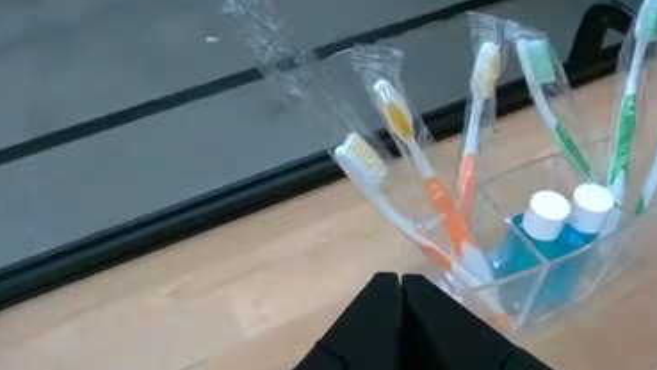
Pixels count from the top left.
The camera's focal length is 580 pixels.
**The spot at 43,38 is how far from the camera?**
2.19 m

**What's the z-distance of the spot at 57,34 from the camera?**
2.21 m

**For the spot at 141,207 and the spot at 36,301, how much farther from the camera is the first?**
1.20 m

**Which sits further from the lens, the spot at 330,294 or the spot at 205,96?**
the spot at 205,96

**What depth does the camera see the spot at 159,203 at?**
1.61 m

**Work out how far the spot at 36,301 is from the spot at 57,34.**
2.09 m

